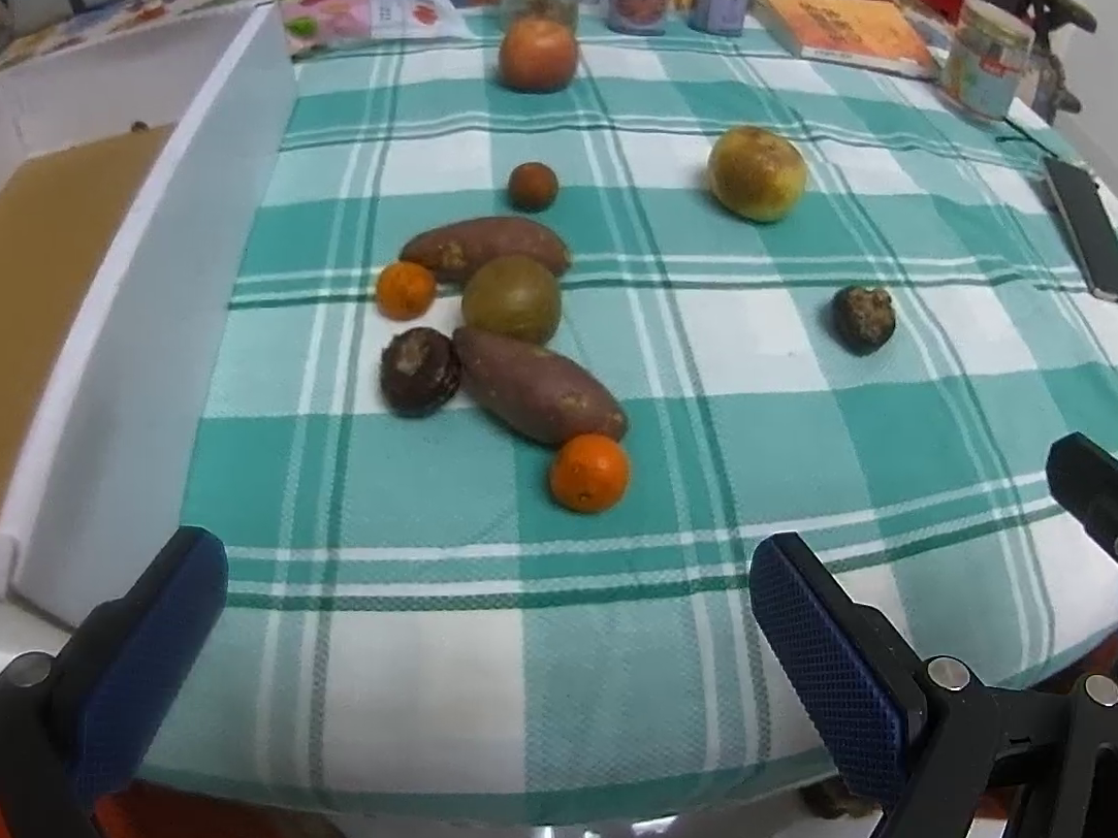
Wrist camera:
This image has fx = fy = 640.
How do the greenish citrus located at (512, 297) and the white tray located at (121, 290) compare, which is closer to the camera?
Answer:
The white tray, I think.
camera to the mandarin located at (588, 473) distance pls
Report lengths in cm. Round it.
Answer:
25 cm from the camera.
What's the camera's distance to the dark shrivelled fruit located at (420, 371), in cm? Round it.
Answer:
Depth: 29 cm.
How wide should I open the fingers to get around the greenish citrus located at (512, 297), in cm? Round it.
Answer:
I'd estimate 5 cm.
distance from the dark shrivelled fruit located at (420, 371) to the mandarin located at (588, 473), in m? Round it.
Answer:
~0.09 m
